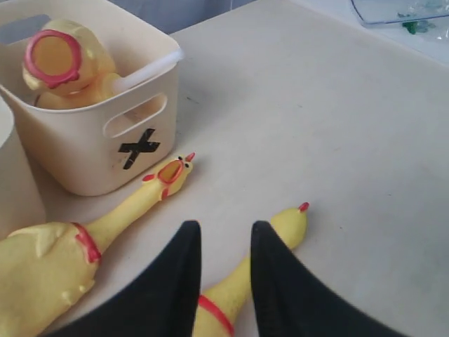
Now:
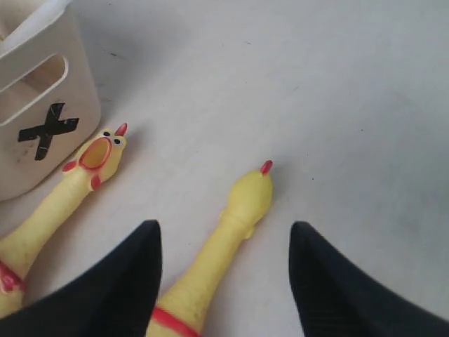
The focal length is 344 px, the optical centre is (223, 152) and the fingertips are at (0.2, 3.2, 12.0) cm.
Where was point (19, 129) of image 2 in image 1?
[122, 142]
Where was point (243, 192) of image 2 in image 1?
[282, 222]
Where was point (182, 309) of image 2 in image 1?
[222, 303]
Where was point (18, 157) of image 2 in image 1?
[113, 164]
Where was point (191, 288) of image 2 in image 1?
[230, 289]
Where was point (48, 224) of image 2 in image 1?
[125, 219]
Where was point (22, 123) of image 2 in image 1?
[126, 138]
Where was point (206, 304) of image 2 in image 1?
[239, 305]
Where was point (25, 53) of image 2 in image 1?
[145, 90]
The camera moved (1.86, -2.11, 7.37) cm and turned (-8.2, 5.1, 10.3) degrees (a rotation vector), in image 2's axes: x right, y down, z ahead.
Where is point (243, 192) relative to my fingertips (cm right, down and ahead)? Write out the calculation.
In image 1: (282, 222)
Lens distortion: small
Corrected for the turn = (282, 222) rotated by (8.2, -5.1, -10.3) degrees = (257, 163)
Disparity in y = 163 - 192 = -29 px
Pixels from centre = 163 - 152 = 11 px
Depth = (focal length * move down - pixels from centre * move ahead) / disparity = (344 * (-2.11) - 11 * 7.37) / (-29) = (-725.84 - 81.07) / (-29) = -806.91 / (-29) = 27.8 cm
Right of the camera = (x - centre x) * depth / focal length = (243 - 223) * 27.8 / 344 = 1.6 cm
Down from the camera = (y - centre y) * depth / focal length = (192 - 152) * 27.8 / 344 = 3.2 cm
From the fingertips = (right, down, depth) - fingertips = (1.6, 3.2, 27.8) - (0.2, 3.2, 12.0) = (1.4, 0.0, 15.8) cm
Would closing now pinch that exact spot? no
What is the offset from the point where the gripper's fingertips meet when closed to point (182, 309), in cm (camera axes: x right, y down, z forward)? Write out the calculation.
In image 1: (222, 303)
Lens distortion: small
Corrected for the turn = (222, 303) rotated by (8.2, -5.1, -10.3) degrees = (214, 248)
Disparity in y = 248 - 309 = -61 px
Pixels from centre = 248 - 152 = 96 px
Depth = (focal length * move down - pixels from centre * move ahead) / disparity = (344 * (-2.11) - 96 * 7.37) / (-61) = (-725.84 - 707.52) / (-61) = -1433.36 / (-61) = 23.5 cm
Right of the camera = (x - centre x) * depth / focal length = (182 - 223) * 23.5 / 344 = -2.8 cm
Down from the camera = (y - centre y) * depth / focal length = (309 - 152) * 23.5 / 344 = 10.7 cm
From the fingertips = (right, down, depth) - fingertips = (-2.8, 10.7, 23.5) - (0.2, 3.2, 12.0) = (-3.0, 7.5, 11.5) cm
Would closing now pinch that exact spot? no
